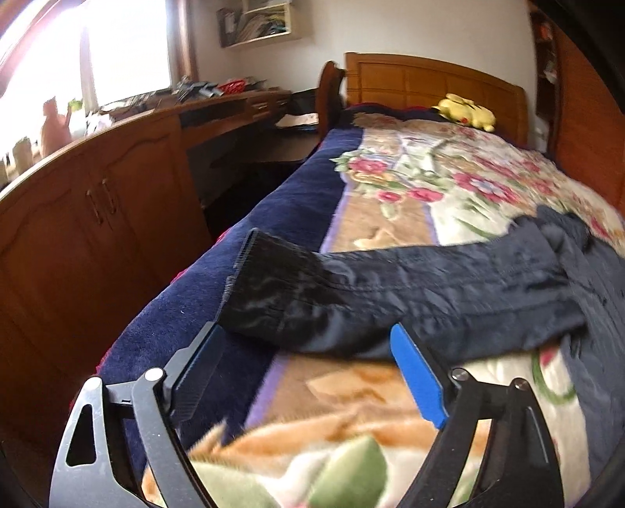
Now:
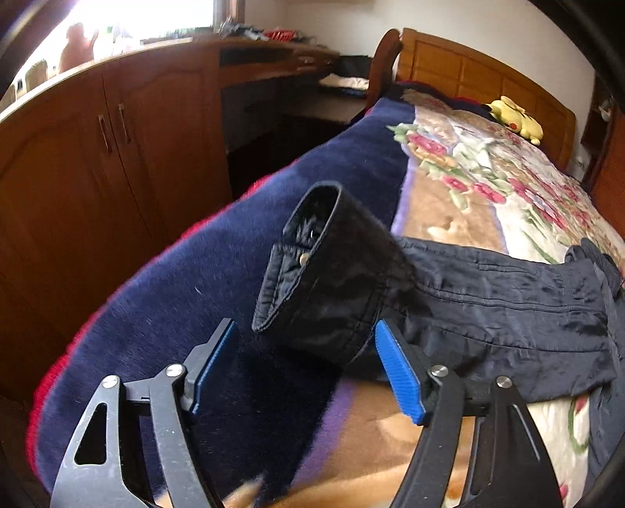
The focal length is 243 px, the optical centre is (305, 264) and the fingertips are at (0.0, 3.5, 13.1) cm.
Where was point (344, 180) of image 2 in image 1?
[284, 219]
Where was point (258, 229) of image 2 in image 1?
[218, 268]
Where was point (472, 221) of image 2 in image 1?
[399, 225]
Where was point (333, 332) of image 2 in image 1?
[257, 318]
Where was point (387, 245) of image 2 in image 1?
[297, 261]
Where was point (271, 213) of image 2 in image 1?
[227, 256]
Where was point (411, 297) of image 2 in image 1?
[318, 292]
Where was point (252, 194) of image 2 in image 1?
[216, 244]
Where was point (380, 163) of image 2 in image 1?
[318, 196]
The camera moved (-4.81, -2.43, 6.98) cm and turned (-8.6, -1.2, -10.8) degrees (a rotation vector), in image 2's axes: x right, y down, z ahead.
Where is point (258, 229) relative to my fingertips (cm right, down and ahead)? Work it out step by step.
Match in image 1: (218, 268)
Lens distortion: too large to triangulate
Estimated depth ≈ 18.1 cm
Right of the camera = (x - centre x) · depth / focal length = (258 - 305) · 18.1 / 243 = -3.5 cm
Down from the camera = (y - centre y) · depth / focal length = (229 - 264) · 18.1 / 243 = -2.6 cm
From the fingertips = (right, down, depth) - fingertips = (-3.5, -2.6, 18.1) - (0.0, 3.5, 13.1) = (-3.5, -6.1, 5.0) cm
Would the fingertips close on that exact spot? no
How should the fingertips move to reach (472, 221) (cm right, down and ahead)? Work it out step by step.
Match in image 1: (399, 225)
Lens distortion: too large to triangulate
Estimated depth ≈ 23.4 cm
Right of the camera ≈ 19.6 cm
Down from the camera ≈ -5.0 cm
From the fingertips = (right, down, depth) - fingertips = (19.6, -5.0, 23.4) - (0.0, 3.5, 13.1) = (19.6, -8.5, 10.3) cm
Would the fingertips close on that exact spot? no
